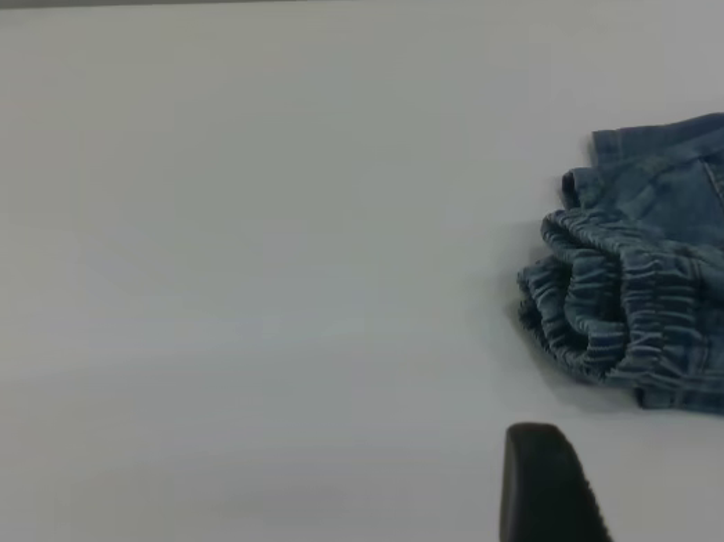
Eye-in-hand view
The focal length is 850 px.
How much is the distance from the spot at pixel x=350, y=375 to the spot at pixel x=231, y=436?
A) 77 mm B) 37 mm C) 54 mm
A
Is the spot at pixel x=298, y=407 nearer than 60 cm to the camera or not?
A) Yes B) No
A
